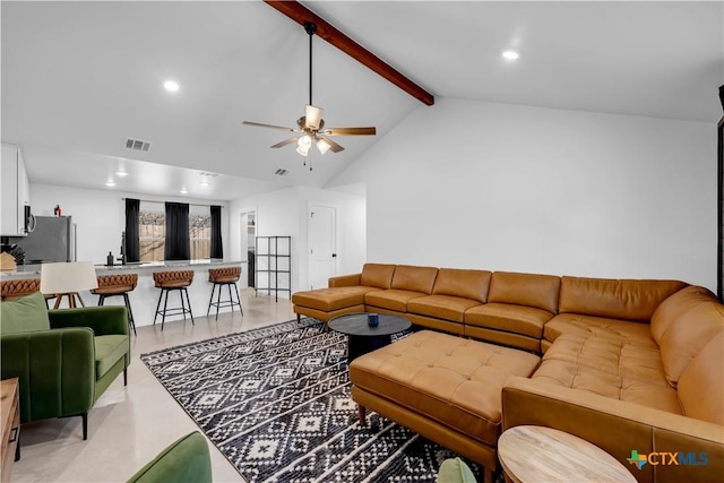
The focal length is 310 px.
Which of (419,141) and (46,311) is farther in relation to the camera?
(419,141)

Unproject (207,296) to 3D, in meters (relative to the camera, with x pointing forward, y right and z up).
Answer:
(5.22, -2.56, -0.92)

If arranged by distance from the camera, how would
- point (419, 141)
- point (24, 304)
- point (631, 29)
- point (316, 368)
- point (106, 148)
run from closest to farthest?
point (631, 29) → point (24, 304) → point (316, 368) → point (106, 148) → point (419, 141)

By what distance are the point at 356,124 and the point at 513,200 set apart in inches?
102

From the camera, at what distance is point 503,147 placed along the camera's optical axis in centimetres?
421

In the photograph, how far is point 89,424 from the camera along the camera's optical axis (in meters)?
2.18

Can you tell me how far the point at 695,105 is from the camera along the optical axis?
2.61 metres

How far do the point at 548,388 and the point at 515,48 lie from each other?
2.52 metres

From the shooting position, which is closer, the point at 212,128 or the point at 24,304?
the point at 24,304

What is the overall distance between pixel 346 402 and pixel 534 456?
1.58 meters

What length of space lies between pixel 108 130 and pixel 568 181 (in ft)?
18.1

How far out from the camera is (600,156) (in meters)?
3.52

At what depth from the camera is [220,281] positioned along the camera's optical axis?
4953mm

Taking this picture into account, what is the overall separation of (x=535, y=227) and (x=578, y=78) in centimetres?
177

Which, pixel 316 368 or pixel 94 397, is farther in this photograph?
pixel 316 368

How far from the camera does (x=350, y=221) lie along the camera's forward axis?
7.60m

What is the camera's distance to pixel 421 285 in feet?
15.1

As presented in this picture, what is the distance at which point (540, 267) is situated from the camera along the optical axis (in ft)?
12.9

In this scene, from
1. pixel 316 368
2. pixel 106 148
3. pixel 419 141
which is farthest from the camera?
pixel 419 141

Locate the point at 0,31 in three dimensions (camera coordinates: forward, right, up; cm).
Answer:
(252, -290, 169)

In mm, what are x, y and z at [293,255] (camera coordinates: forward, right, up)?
(6609, -1437, -285)

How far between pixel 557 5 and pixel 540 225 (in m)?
2.63

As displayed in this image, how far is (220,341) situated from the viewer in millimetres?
3867
